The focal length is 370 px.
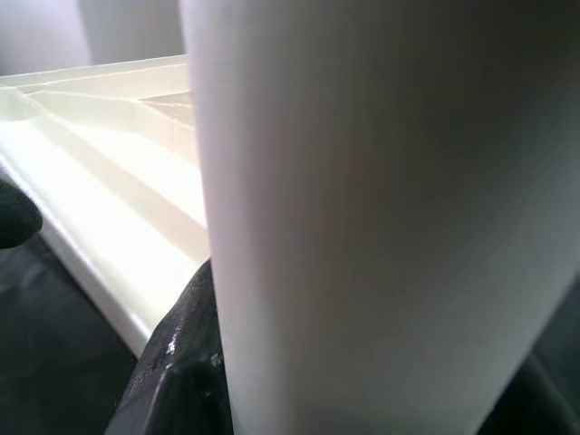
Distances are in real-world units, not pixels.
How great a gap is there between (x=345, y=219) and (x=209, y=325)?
30mm

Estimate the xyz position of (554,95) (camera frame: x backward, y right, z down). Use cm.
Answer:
(-4.7, 3.4, -1.5)

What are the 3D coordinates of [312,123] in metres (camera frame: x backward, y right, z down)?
(-0.049, 0.003, -0.012)

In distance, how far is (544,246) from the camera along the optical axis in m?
0.061

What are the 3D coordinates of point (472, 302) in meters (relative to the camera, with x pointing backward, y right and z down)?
(-0.059, 0.029, 0.014)

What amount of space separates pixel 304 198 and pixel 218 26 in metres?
0.025

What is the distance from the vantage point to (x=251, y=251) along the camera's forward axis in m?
0.059

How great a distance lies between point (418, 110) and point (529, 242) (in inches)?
1.23

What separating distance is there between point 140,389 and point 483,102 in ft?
0.209

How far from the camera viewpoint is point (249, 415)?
0.062m

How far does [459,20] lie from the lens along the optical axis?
0.138 feet

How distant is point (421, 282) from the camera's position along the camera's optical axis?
0.181 feet

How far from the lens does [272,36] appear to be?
0.153ft

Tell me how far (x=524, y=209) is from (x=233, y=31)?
0.159ft

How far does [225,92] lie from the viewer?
0.173ft

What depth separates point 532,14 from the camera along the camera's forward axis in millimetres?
42

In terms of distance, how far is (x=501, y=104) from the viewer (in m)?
0.046

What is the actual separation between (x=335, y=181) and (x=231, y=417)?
4.5 centimetres
